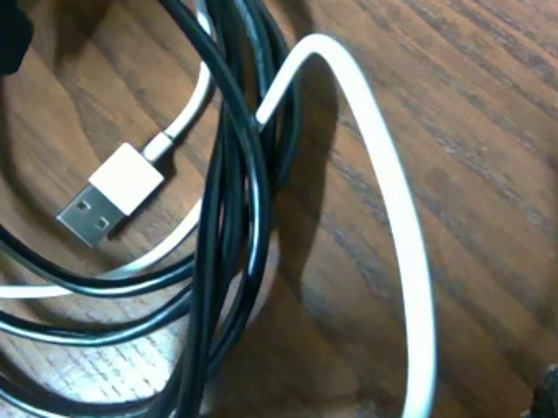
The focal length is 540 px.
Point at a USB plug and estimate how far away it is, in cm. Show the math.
Position in the image: (127, 178)
Edges: (76, 232), (145, 159)
Size in pixels = √((145 - 76)² + (232 - 159)²) = 100 px
Actual size ≈ 2.7 cm
Depth = focal length × actual size / size in pixels = 540 × 2.7 / 100 = 14.6 cm
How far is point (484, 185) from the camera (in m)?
0.120
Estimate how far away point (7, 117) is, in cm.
15.7
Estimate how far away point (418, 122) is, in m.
0.126
